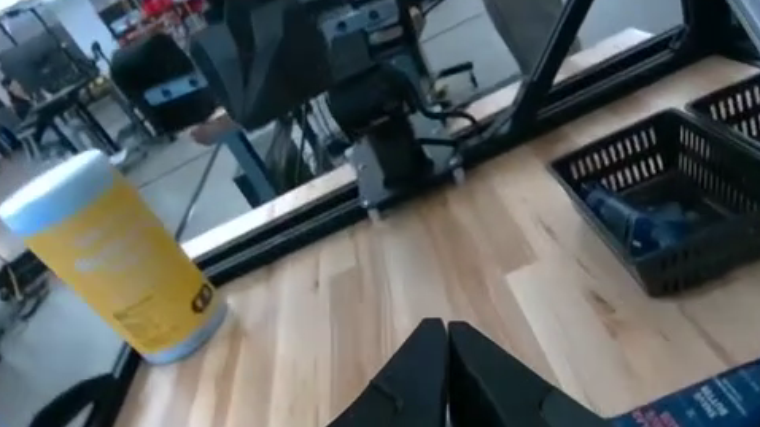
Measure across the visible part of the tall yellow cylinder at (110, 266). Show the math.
Physical size ~ 10.7 cm
Opposite edges: (81, 297), (158, 217)
Apparent size = sqrt((158 - 81)**2 + (297 - 217)**2) = 111 px
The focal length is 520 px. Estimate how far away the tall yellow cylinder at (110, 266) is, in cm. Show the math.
Distance = focal length * physical size / apparent size = 520 * 10.7 / 111 = 50.1 cm
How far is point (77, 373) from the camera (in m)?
2.667
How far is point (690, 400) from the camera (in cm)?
26.9
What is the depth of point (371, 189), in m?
0.623
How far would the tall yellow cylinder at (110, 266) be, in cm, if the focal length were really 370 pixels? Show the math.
Distance = focal length * physical size / apparent size = 370 * 10.7 / 111 = 35.7 cm
